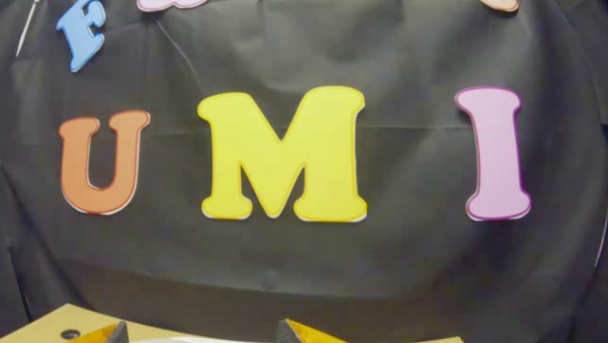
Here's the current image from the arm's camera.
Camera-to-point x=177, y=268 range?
63.0 cm

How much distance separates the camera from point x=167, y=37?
65.0 cm

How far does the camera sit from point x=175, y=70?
64.6 cm

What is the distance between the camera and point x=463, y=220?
55.7 cm

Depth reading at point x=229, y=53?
62.9 cm

